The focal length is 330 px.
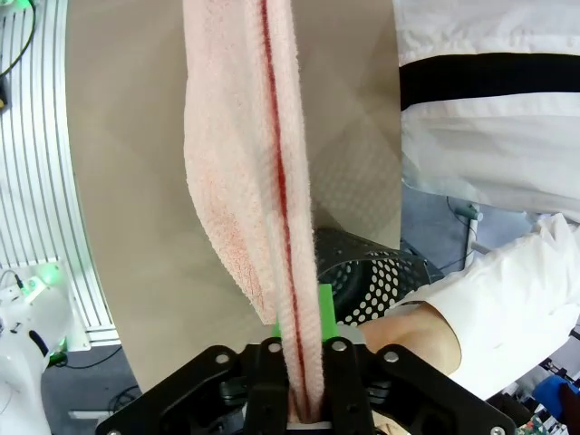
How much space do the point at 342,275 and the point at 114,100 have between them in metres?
0.527

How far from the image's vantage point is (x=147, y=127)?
473 millimetres

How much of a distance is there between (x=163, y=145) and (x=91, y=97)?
0.152 metres

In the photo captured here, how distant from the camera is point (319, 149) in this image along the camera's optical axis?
1.841 feet

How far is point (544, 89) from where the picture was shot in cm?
29.4

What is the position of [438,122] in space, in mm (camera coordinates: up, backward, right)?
(167, -492, 244)

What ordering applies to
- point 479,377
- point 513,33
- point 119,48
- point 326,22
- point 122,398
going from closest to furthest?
point 513,33
point 119,48
point 326,22
point 479,377
point 122,398

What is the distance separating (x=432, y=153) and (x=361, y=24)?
271 millimetres

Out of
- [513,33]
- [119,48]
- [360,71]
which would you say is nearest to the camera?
[513,33]

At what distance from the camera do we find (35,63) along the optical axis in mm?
477

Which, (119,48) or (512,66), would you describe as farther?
(119,48)

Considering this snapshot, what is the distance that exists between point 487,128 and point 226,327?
0.572 metres

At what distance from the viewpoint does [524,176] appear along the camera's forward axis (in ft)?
1.262

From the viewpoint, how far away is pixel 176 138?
49.1cm

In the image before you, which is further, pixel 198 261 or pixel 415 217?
pixel 415 217

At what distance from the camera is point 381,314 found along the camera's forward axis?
0.613m

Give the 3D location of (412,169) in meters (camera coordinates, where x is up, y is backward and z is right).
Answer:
(0.105, -0.607, 0.237)

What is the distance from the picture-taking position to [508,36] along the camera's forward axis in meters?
0.319

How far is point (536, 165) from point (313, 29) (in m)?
0.419

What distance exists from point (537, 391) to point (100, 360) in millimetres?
3185

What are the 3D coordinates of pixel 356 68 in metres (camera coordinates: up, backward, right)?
(0.278, -0.536, 0.116)

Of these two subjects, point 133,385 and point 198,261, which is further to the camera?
point 133,385

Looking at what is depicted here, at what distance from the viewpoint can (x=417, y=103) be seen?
0.531 m
